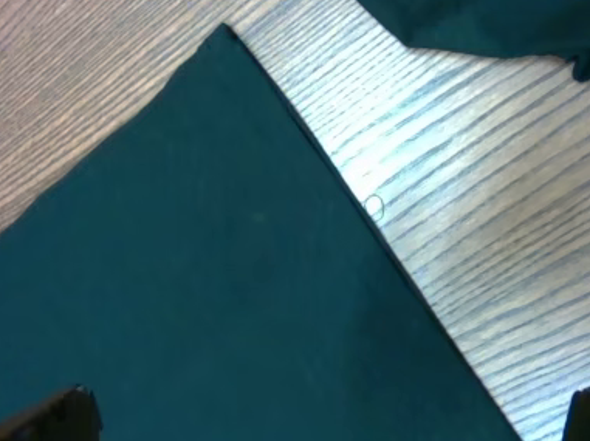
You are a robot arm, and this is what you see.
### How far left or right should I steer the arm to line up with the fabric near (192, 285), in cm? Roughly is fine.
Left by 9 cm

### how far is the fabric near (192, 285) in front of gripper along the direction its pointing
In cm, please. Roughly is fine.
20 cm

